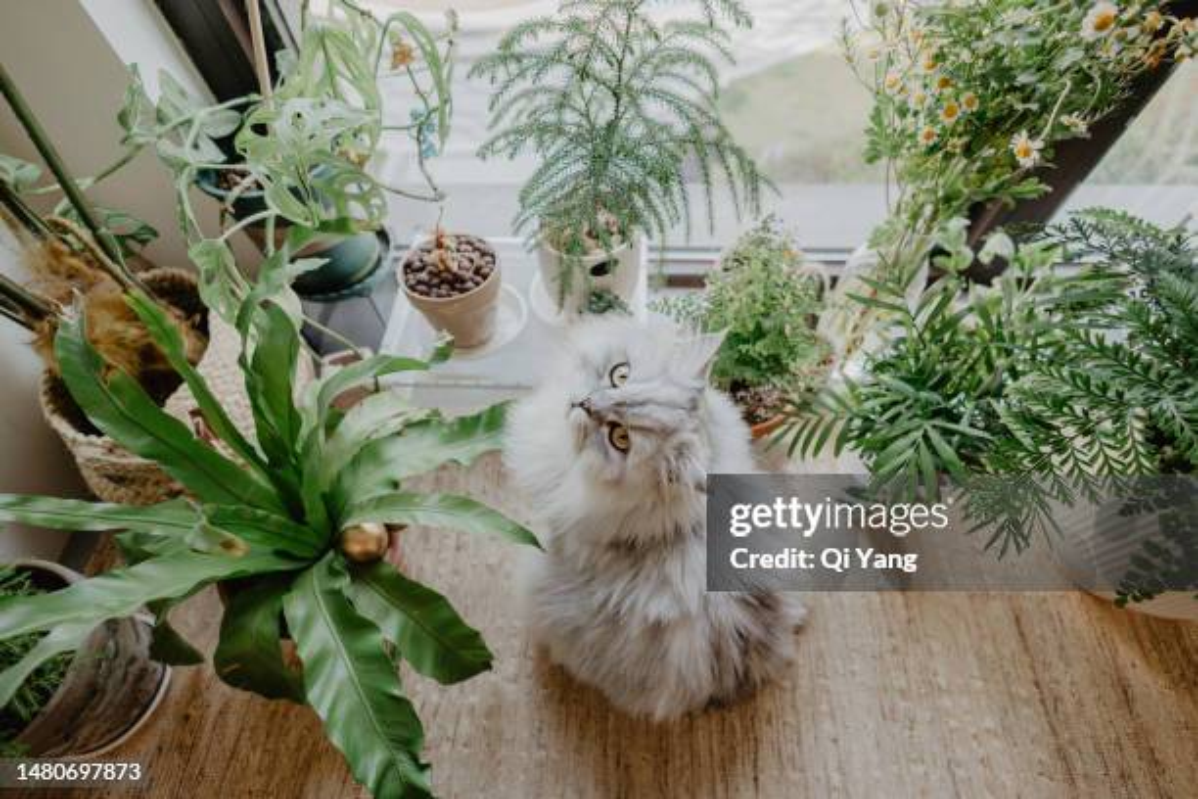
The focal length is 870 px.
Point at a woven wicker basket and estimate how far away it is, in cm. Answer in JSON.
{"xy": [122, 463], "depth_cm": 90.9}
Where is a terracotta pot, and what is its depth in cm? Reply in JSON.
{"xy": [462, 306], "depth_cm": 102.9}
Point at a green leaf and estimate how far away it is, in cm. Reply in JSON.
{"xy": [151, 425], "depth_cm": 76.6}
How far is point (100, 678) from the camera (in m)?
0.900
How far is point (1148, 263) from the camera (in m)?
0.757
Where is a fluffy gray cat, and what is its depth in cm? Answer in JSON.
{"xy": [639, 523], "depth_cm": 81.9}
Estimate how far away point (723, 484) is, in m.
0.822
